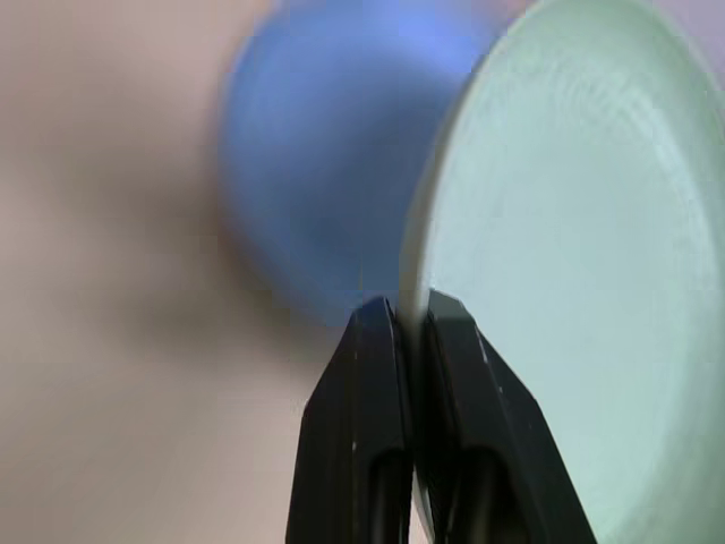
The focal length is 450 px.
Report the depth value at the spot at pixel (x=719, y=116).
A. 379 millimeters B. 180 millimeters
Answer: B. 180 millimeters
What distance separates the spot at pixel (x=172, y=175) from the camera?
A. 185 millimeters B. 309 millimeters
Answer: A. 185 millimeters
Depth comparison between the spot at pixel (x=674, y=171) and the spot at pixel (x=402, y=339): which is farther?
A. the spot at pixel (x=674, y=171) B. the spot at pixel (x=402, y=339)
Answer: A. the spot at pixel (x=674, y=171)
